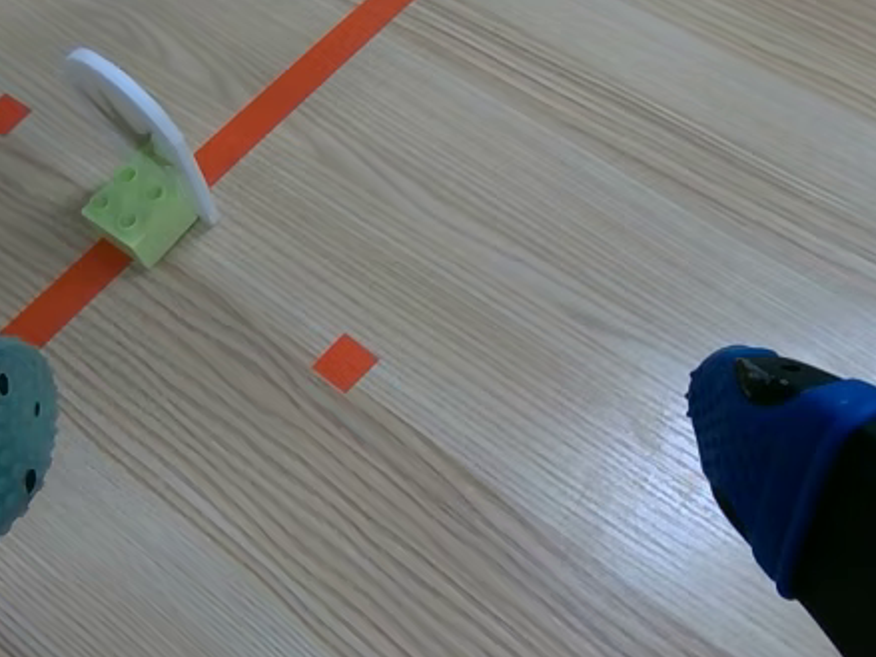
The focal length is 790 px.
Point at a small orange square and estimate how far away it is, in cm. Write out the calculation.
Pixel: (346, 362)
Opposite edges: (328, 382), (360, 344)
Apparent size = √((360 - 328)² + (382 - 344)²) = 50 px
Physical size ≈ 2.1 cm
Depth = focal length × physical size / apparent size = 790 × 2.1 / 50 = 33.2 cm
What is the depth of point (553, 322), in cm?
33.6
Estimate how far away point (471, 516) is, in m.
0.302
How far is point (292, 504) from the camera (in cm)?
30.5
